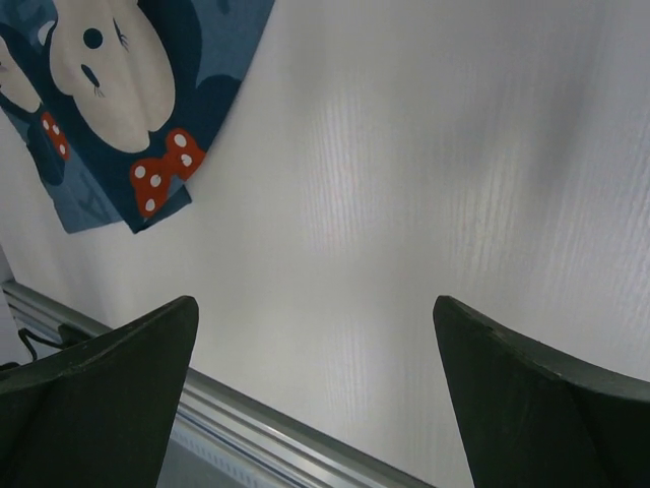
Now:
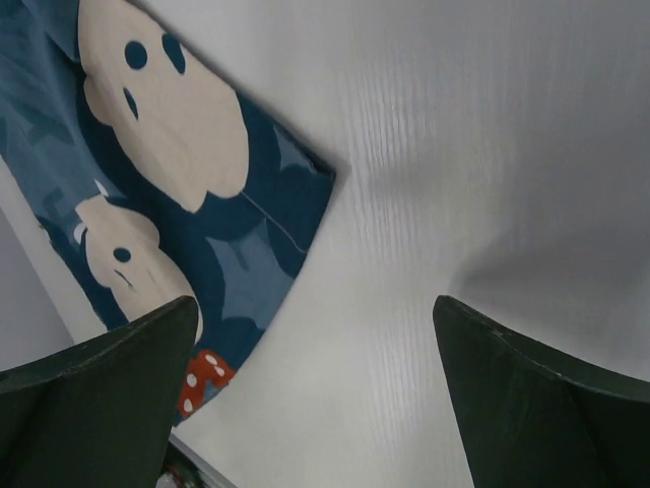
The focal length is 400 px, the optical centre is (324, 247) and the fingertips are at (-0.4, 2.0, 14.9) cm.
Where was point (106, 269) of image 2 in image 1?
[70, 73]
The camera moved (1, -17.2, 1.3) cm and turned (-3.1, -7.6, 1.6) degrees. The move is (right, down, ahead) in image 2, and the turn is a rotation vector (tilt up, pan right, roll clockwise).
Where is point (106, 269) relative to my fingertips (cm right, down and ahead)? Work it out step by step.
Match in image 1: (70, 73)
Lens distortion: small
Corrected for the turn = (70, 73) rotated by (3.1, 7.6, -1.6) degrees = (129, 66)
Disparity in y = 66 - 269 = -203 px
Pixels from centre = 66 - 247 = -181 px
Depth = (focal length × move down - pixels from centre × move ahead) / disparity = (400 × (-17.2) - (-181) × 1.3) / (-203) = (-6880 - (-235.3)) / (-203) = -6644.7 / (-203) = 32.7 cm
Right of the camera ≈ -18.1 cm
Down from the camera ≈ 1.9 cm
From the fingertips = (right, down, depth) - fingertips = (-18.1, 1.9, 32.7) - (-0.4, 2.0, 14.9) = (-17.7, -0.1, 17.8) cm
Would the fingertips close on that exact spot? no
